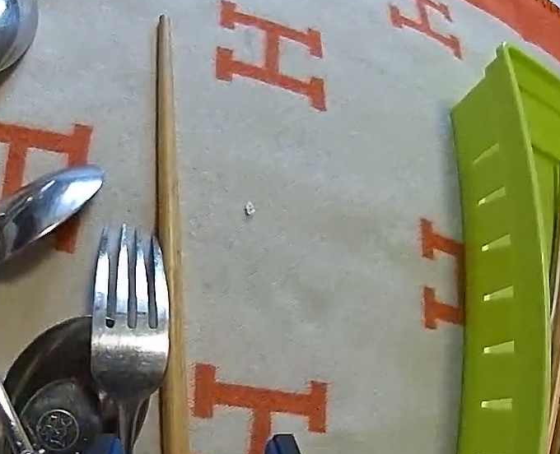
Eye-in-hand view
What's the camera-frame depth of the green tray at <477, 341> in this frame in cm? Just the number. 18.7
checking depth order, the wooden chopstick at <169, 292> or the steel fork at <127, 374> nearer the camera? steel fork
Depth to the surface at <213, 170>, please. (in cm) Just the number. 17.3
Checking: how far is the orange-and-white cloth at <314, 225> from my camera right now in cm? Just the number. 18.2
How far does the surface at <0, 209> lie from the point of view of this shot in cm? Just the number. 13.5
